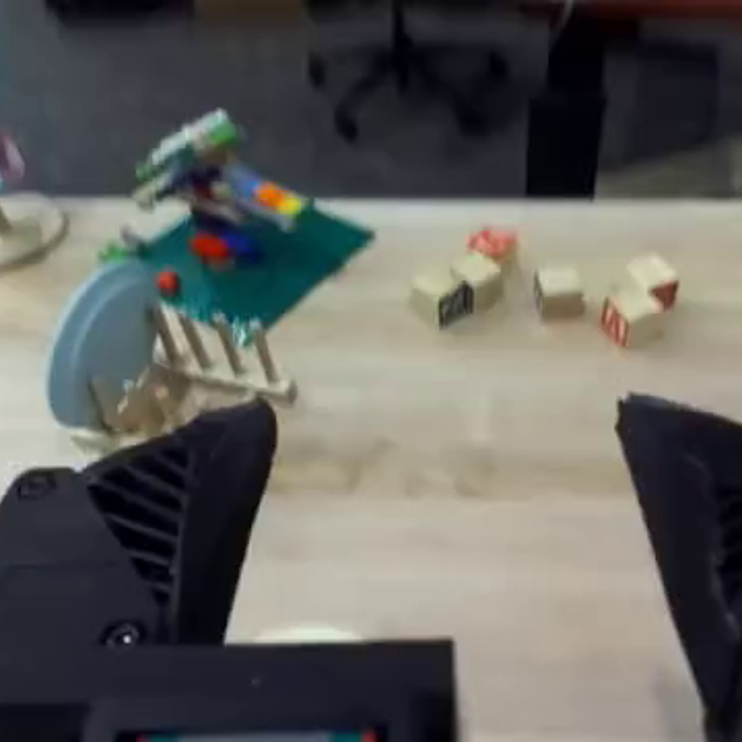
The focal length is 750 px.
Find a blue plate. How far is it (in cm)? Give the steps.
Pixel: (106, 339)
Edges: (77, 425), (132, 261)
Apparent size = sqrt((132 - 77)^2 + (425 - 261)^2) = 173 px
Physical size ≈ 10.6 cm
Distance from the camera = focal length * physical size / apparent size = 750 * 10.6 / 173 = 46.0 cm
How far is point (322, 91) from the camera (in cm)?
258.7
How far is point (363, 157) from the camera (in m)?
2.296
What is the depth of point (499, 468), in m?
0.482
